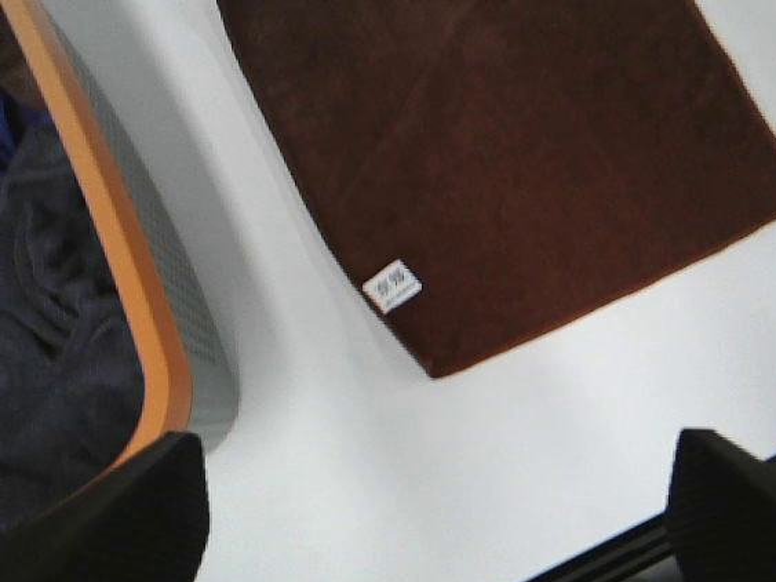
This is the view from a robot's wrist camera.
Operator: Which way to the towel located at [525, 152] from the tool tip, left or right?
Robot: Easy: right.
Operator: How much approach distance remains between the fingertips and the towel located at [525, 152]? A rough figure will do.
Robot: 39 centimeters forward.
